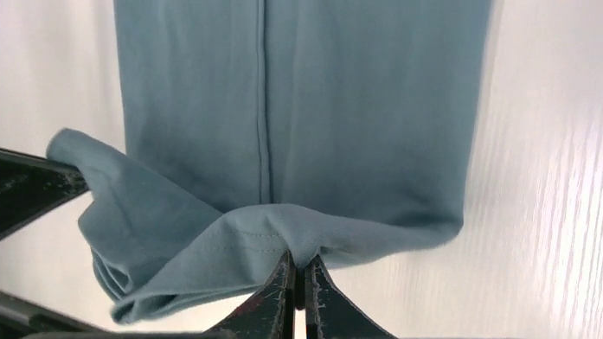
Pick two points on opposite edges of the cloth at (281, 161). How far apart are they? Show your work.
Actual span ≈ 24.3 cm
Edge pixels: (60, 161), (467, 161)
Span in the image = 467 - 60 = 407 px
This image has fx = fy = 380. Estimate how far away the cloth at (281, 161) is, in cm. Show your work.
Distance = focal length * actual span / span in the image = 380 * 24.3 / 407 = 22.7 cm
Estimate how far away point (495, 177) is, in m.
0.19
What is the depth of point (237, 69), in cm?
24.7
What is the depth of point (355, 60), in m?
0.21
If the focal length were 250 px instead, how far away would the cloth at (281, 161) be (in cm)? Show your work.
Distance = focal length * actual span / span in the image = 250 * 24.3 / 407 = 14.9 cm
